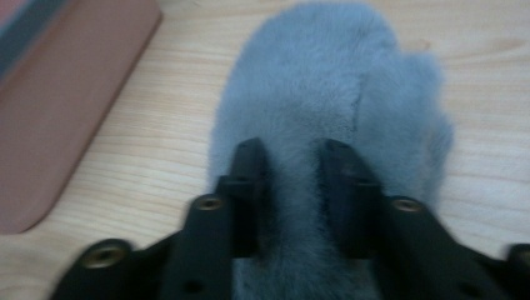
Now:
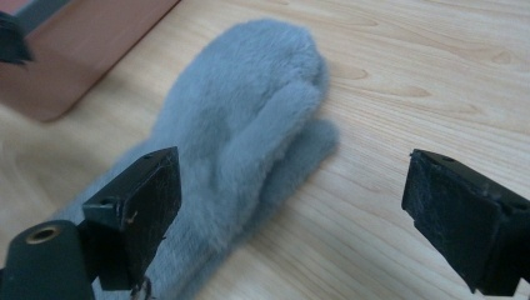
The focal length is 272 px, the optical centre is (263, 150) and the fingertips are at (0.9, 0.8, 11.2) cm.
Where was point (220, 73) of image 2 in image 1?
[291, 84]
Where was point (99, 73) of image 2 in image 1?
[77, 150]
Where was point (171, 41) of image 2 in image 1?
[163, 79]
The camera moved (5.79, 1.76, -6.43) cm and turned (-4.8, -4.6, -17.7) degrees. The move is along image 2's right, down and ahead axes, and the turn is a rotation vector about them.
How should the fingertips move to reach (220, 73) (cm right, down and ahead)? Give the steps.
In image 1: (291, 84)
Lens distortion: small
Without the rotation = (291, 84) rotated by (4.8, 4.6, 17.7) degrees = (337, 74)
Shift in x = 337 - 220 = 117 px
Pixels from centre = 337 - 263 = 74 px
Depth = (focal length · move right - pixels from centre · move ahead) / shift = (272 · 5.79 - 74 · (-6.43)) / 117 = (1574.88 - (-475.82)) / 117 = 2050.7 / 117 = 17.5 cm
Right of the camera = (x - centre x) · depth / focal length = (220 - 263) · 17.5 / 272 = -2.8 cm
Down from the camera = (y - centre y) · depth / focal length = (73 - 150) · 17.5 / 272 = -5.0 cm
Offset = (right, down, depth) - fingertips = (-2.8, -5.0, 17.5) - (0.9, 0.8, 11.2) = (-3.7, -5.8, 6.3) cm
Would the fingertips close on that exact spot? no
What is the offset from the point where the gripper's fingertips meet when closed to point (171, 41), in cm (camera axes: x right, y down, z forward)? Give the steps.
In image 1: (163, 79)
Lens distortion: small
Without the rotation = (163, 79) rotated by (4.8, 4.6, 17.7) degrees = (214, 32)
Shift in x = 214 - 171 = 43 px
Pixels from centre = 214 - 263 = -49 px
Depth = (focal length · move right - pixels from centre · move ahead) / shift = (272 · 5.79 - (-49) · (-6.43)) / 43 = (1574.88 - 315.07) / 43 = 1259.81 / 43 = 29.3 cm
Right of the camera = (x - centre x) · depth / focal length = (171 - 263) · 29.3 / 272 = -9.9 cm
Down from the camera = (y - centre y) · depth / focal length = (41 - 150) · 29.3 / 272 = -11.7 cm
Offset = (right, down, depth) - fingertips = (-9.9, -11.7, 29.3) - (0.9, 0.8, 11.2) = (-10.8, -12.5, 18.1) cm
Would the fingertips close on that exact spot? no
